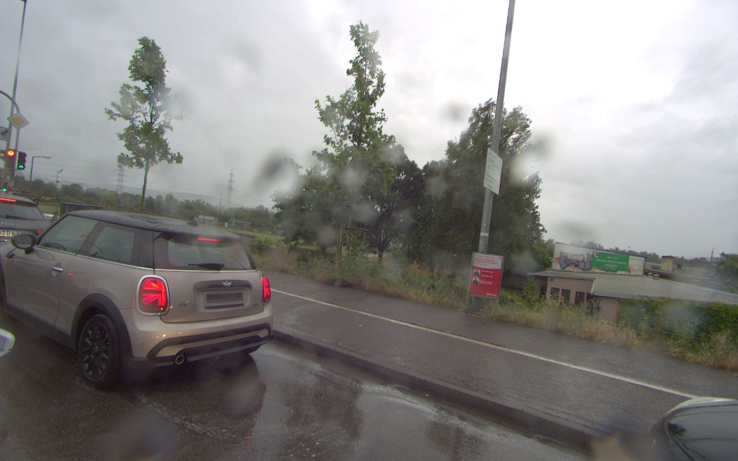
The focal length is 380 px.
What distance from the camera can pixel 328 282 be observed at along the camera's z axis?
9.55 metres

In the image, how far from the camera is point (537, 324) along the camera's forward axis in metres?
7.50

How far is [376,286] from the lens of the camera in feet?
30.2

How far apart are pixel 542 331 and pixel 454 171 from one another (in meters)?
26.5

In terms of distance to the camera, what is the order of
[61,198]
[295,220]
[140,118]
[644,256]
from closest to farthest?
1. [140,118]
2. [61,198]
3. [295,220]
4. [644,256]

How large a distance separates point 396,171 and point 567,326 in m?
5.80

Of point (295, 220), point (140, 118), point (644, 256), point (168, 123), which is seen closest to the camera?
point (140, 118)

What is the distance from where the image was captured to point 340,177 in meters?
12.3

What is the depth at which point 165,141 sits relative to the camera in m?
16.3

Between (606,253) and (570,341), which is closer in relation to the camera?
(570,341)

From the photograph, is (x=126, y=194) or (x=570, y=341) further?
(x=126, y=194)

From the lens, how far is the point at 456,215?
112 feet

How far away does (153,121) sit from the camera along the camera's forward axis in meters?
17.4

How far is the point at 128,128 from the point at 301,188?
3152cm

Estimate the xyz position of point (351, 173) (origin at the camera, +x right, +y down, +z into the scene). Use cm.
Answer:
(-57, -191, 1111)

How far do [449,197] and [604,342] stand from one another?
26.3m

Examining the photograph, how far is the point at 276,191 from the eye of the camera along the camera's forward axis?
44.0 m

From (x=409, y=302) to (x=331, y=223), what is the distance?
40.9m

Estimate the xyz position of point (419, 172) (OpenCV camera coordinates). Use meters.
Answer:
(4.98, -6.80, 39.06)

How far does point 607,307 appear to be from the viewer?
54.7ft

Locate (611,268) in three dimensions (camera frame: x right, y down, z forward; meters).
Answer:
(30.74, 3.38, 48.43)

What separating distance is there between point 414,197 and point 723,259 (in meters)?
68.5

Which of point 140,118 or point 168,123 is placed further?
point 168,123
